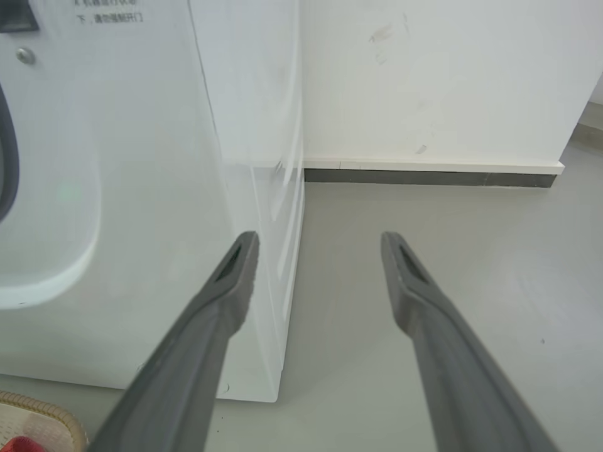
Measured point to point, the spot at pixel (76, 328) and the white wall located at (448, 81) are 788 mm apart.
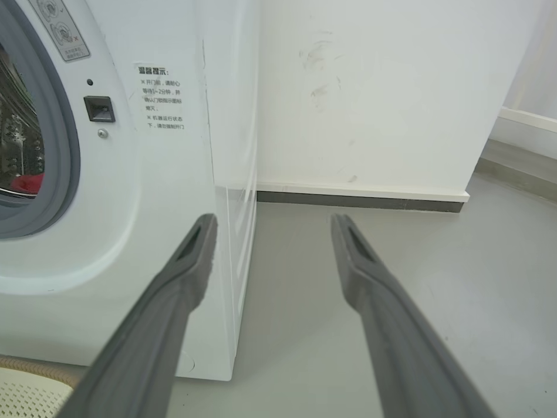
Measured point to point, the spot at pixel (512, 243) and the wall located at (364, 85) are 648 mm apart.
